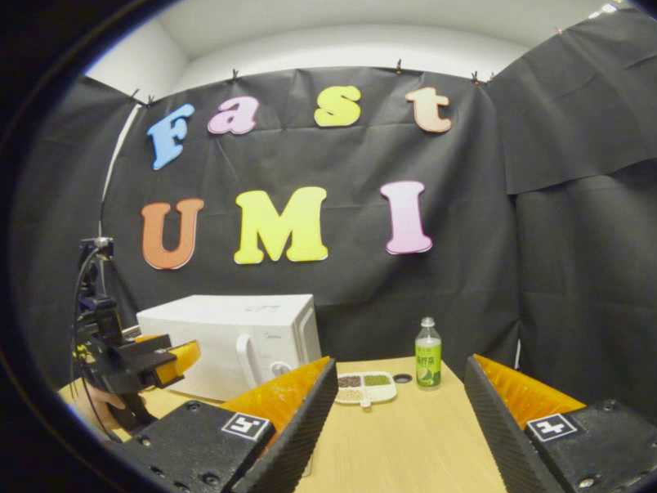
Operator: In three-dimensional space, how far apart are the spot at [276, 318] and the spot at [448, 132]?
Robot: approx. 100.4 centimeters
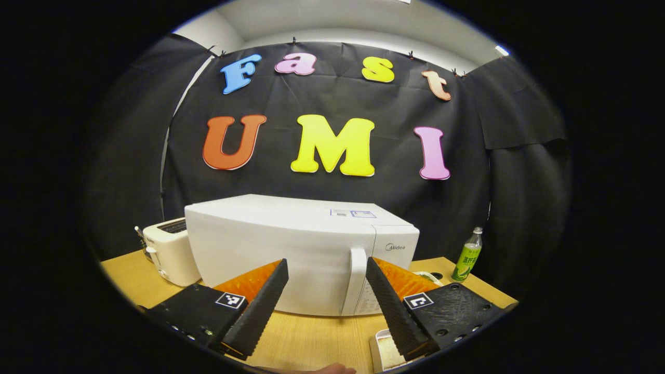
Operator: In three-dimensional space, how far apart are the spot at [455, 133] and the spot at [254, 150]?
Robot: approx. 99.6 centimeters
